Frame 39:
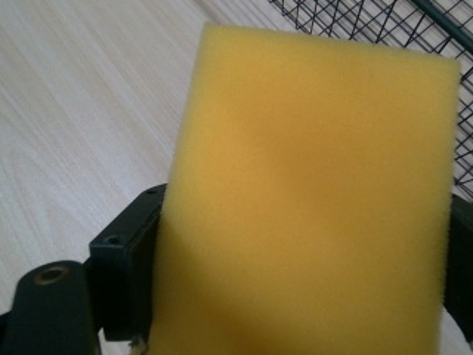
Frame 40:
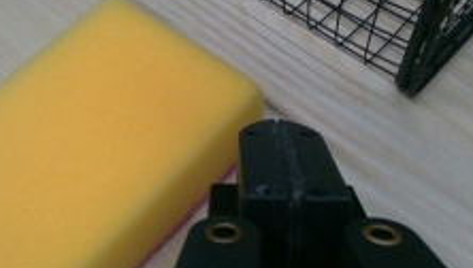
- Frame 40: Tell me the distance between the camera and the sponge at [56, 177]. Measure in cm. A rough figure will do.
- 13 cm
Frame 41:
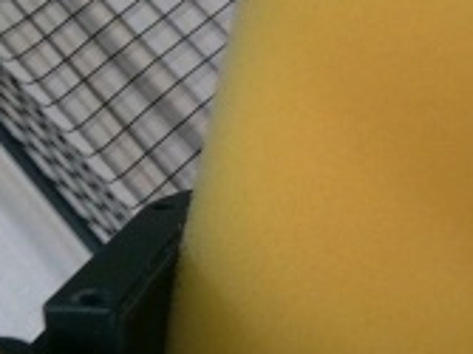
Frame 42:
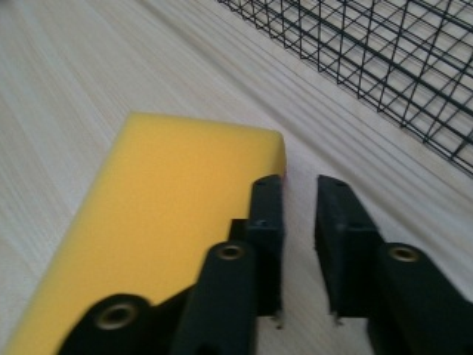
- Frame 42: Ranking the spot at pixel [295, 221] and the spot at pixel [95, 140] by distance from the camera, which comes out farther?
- the spot at pixel [95, 140]
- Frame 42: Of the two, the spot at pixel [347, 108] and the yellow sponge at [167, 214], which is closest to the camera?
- the yellow sponge at [167, 214]
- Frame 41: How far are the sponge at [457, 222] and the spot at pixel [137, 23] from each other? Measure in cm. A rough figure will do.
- 21 cm
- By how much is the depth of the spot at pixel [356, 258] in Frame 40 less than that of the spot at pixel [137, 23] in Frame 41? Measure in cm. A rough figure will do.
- 19 cm
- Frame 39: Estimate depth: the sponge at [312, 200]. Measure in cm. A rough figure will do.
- 7 cm
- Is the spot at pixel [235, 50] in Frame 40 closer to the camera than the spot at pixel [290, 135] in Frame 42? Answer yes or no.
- no
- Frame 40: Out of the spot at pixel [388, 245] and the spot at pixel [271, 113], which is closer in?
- the spot at pixel [388, 245]
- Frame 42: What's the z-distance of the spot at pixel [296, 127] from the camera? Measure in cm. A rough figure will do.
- 16 cm
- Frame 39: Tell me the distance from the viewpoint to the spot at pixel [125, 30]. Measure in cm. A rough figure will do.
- 21 cm
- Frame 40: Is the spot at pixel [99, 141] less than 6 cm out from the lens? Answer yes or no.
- no
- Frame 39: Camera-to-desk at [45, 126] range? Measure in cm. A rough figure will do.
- 20 cm
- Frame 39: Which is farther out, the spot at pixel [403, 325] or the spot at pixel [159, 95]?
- the spot at pixel [159, 95]
